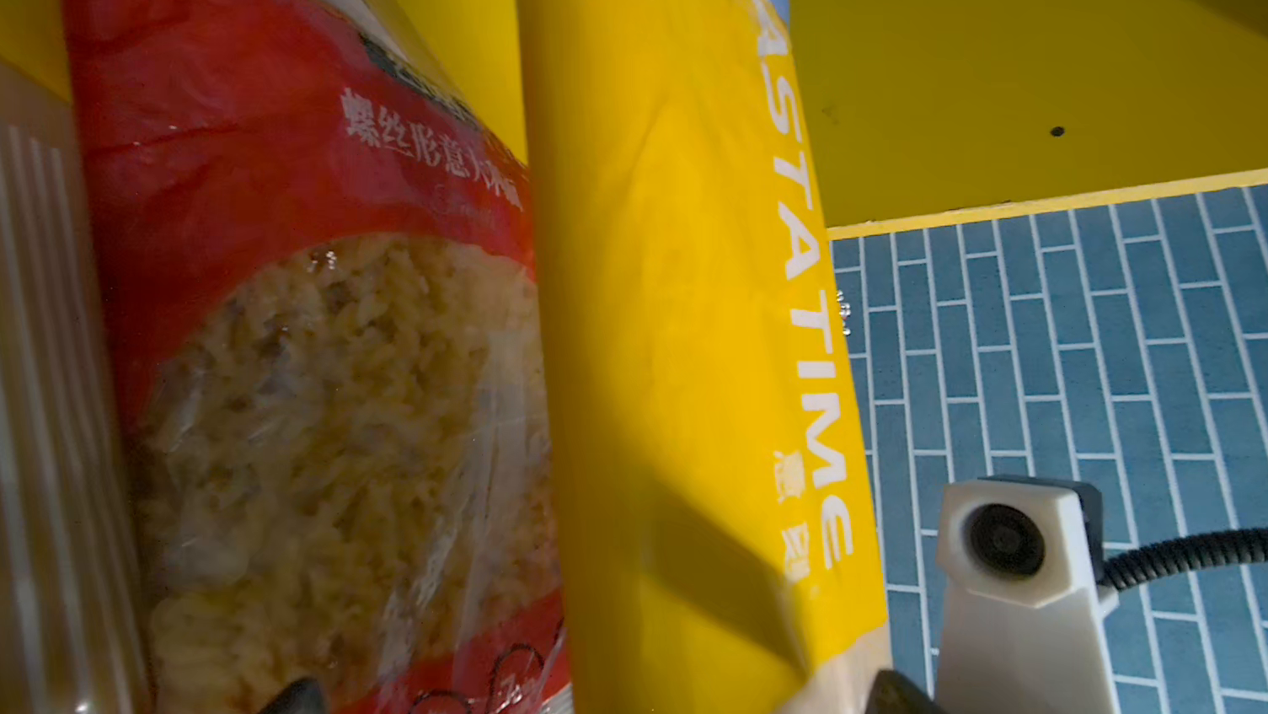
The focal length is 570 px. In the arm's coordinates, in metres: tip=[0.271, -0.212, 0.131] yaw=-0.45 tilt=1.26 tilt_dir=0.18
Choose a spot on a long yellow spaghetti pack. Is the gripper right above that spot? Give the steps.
Long yellow spaghetti pack: at (723, 574)
Going straight down, the gripper lands at: (586, 700)
Gap right in the image ≈ -0.002 m
Gap up in the image ≈ 0.020 m
Image right, in the arm's axes = (cos(yaw), sin(yaw)) = (cos(-0.45), sin(-0.45)) = (0.900, -0.435)
Image up, in the arm's axes = (-sin(yaw), cos(yaw)) = (0.435, 0.900)
Move = gap right * image right + gap up * image up = -0.002 * (0.900, -0.435) + 0.020 * (0.435, 0.900) = (0.007, 0.019) m
New position = tip + move = (0.271, -0.212) + (0.007, 0.019) = (0.278, -0.193) m
Length of the move = sqrt(0.007^2 + 0.019^2) = 0.02025 m
Lined up (within 0.02 m)? 0.02025 >= 0.02, so no
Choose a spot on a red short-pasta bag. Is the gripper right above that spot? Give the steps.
Red short-pasta bag: at (312, 206)
Going straight down, the gripper lands at: (586, 700)
Gap right in the image ≈ 0.003 m
Gap up in the image ≈ 0.091 m
Image right, in the arm's axes = (cos(yaw), sin(yaw)) = (cos(-0.45), sin(-0.45)) = (0.900, -0.435)
Image up, in the arm's axes = (-sin(yaw), cos(yaw)) = (0.435, 0.900)
Move = gap right * image right + gap up * image up = 0.003 * (0.900, -0.435) + 0.091 * (0.435, 0.900) = (0.042, 0.081) m
New position = tip + move = (0.271, -0.212) + (0.042, 0.081) = (0.313, -0.131) m
Length of the move = sqrt(0.042^2 + 0.081^2) = 0.091 m
Lined up (within 0.02 m)? 0.091 >= 0.02, so no
